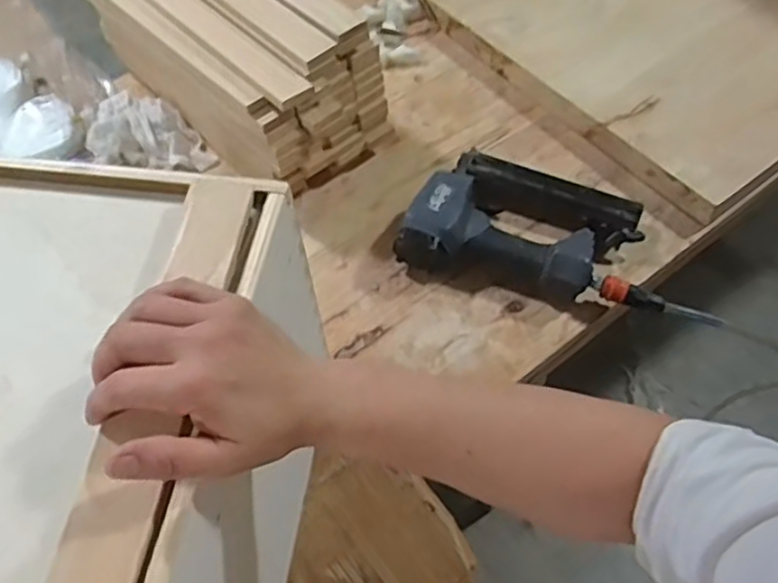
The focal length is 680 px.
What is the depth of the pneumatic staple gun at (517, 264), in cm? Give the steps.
Opposite edges: (434, 173), (642, 240)
Physical size ≈ 23.7 cm
Apparent size = sqrt((642 - 434)^2 + (240 - 173)^2) = 219 px
Distance from the camera = focal length * physical size / apparent size = 680 * 23.7 / 219 = 73.6 cm
